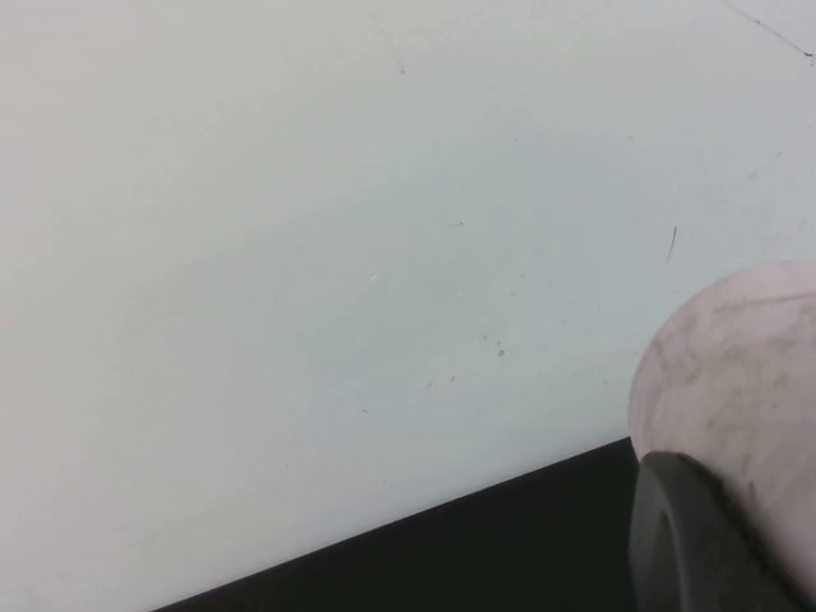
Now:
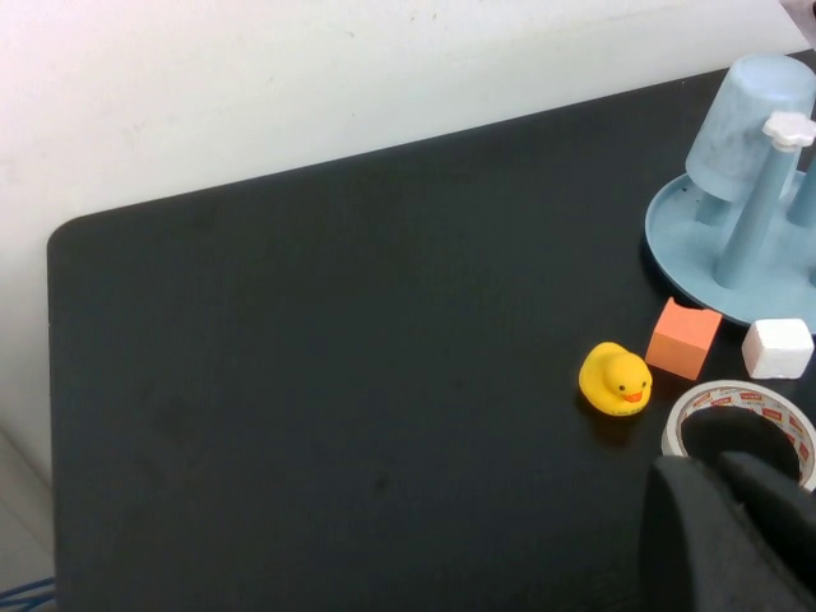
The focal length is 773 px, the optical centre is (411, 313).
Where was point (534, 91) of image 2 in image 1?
[590, 444]
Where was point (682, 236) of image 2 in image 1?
out of view
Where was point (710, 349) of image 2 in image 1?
out of view
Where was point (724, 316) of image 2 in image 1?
out of view
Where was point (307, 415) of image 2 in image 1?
out of view
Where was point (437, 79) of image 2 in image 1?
[472, 450]
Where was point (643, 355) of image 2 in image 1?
out of view
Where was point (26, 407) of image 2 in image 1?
out of view
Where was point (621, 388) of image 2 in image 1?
out of view
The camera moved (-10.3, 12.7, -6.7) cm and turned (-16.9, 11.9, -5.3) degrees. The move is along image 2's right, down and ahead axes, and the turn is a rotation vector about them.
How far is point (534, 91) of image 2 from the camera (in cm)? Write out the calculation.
In image 1: (590, 444)
Lens distortion: small
With the camera's turn undone = (590, 444) rotated by (16.9, -11.9, 5.3) degrees = (423, 221)
Shift in y = 221 - 91 = 130 px
Pixels from centre = 221 - 313 = -92 px
Depth = (focal length * move down - pixels from centre * move ahead) / shift = (773 * 12.7 - (-92) * (-6.7)) / 130 = (9817.1 - 616.4) / 130 = 9200.7 / 130 = 70.8 cm
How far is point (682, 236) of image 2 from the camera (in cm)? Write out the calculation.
In image 1: out of view, so can't triangulate
Estimated depth: about 61.0 cm
